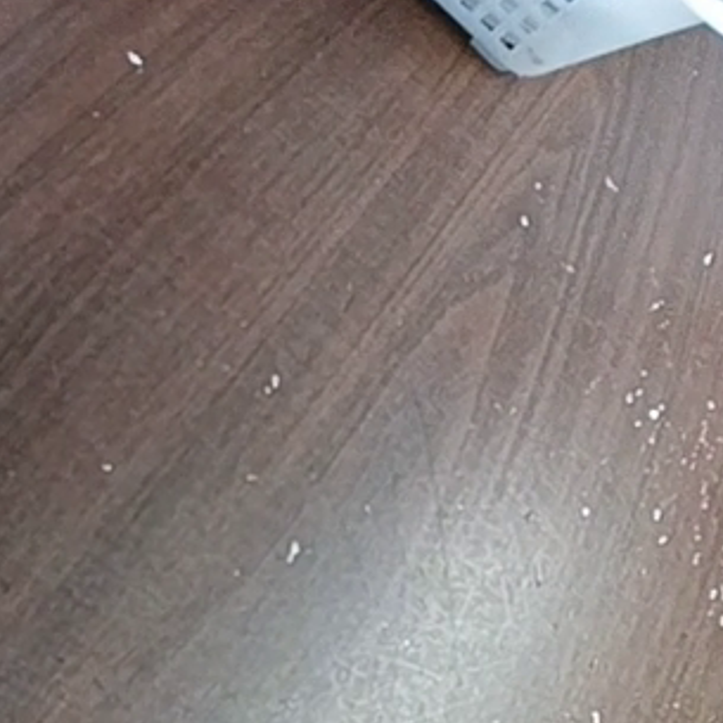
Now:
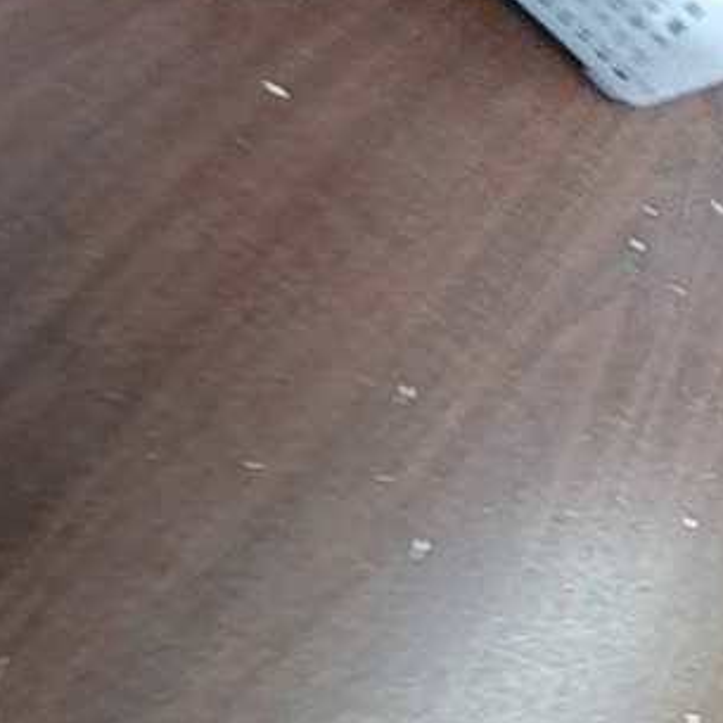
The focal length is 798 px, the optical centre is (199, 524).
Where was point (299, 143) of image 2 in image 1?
[158, 115]
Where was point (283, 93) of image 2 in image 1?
[142, 63]
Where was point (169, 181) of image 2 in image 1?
[14, 158]
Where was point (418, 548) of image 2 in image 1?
[291, 552]
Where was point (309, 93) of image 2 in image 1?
[170, 62]
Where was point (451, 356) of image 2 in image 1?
[324, 342]
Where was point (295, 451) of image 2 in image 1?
[152, 450]
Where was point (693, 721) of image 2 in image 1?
[594, 718]
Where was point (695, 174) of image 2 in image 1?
[584, 147]
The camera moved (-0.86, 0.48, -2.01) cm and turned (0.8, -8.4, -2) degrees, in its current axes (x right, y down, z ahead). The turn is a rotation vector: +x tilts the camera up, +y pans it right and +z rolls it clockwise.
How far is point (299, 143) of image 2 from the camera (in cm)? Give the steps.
Match in image 1: (158, 115)
Lens distortion: too large to triangulate
Depth by eye ~ 24.2 cm
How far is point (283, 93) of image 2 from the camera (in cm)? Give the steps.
Match in image 1: (142, 63)
Lens distortion: too large to triangulate
Depth by eye ~ 24.4 cm
